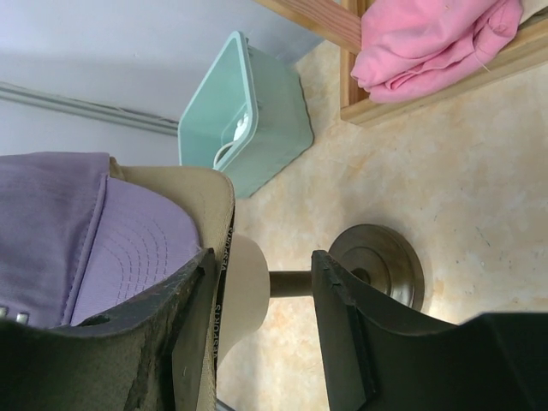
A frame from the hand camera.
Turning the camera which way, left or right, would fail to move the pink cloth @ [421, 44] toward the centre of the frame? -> Left.
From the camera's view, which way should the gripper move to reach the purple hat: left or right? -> Left.
